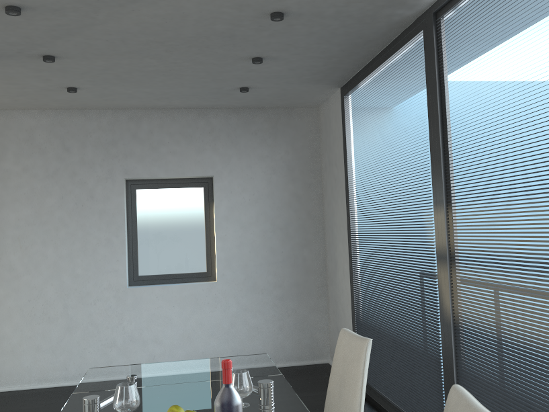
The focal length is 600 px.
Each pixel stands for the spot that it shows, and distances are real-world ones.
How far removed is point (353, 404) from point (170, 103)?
4.17m

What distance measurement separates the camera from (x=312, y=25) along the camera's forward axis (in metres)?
3.76

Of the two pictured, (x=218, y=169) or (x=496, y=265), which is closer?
(x=496, y=265)

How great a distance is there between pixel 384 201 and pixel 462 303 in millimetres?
1368

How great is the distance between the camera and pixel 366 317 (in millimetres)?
4977

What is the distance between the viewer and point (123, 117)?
239 inches

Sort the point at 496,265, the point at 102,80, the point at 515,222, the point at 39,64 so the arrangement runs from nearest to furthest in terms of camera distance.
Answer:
the point at 515,222 < the point at 496,265 < the point at 39,64 < the point at 102,80

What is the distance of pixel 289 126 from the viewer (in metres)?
6.33

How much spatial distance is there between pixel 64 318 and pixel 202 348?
1.38 m

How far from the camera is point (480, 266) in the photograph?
10.2 ft

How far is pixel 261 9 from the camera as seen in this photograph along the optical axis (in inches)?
136

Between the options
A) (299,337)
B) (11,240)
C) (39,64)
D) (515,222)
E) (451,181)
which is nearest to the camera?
(515,222)

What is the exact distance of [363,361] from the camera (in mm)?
2354

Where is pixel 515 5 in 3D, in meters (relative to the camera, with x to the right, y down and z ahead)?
(1.10, -0.92, 2.67)

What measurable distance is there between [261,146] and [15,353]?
315 centimetres

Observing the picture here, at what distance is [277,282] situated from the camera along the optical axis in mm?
6234

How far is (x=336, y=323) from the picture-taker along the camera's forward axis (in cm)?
595

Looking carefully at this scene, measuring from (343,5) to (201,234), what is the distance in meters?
3.46

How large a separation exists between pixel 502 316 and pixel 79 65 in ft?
11.2

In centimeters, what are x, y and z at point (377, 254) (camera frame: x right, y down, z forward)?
(80, 38, 465)

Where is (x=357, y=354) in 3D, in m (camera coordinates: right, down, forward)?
(0.34, 0.60, 2.40)

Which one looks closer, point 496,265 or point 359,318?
point 496,265

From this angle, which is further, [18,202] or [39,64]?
[18,202]
